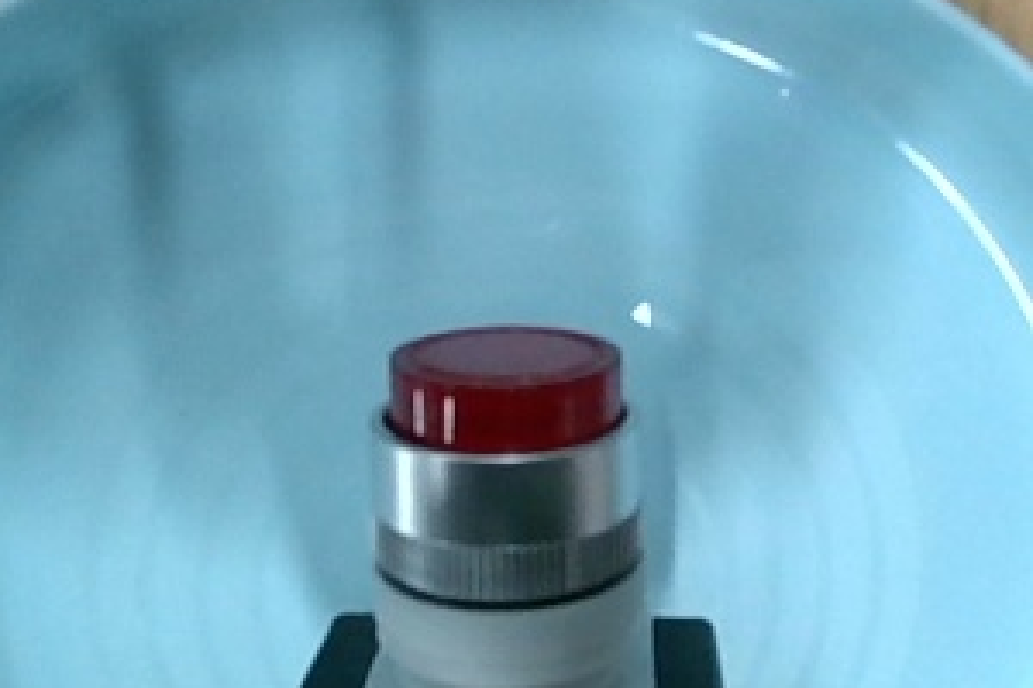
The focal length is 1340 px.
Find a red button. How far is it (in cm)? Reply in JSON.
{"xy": [473, 387], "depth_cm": 12.8}
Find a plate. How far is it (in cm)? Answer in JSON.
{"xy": [15, 524], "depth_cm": 17.1}
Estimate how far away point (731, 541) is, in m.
0.178
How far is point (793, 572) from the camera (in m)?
0.179
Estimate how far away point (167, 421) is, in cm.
17.0
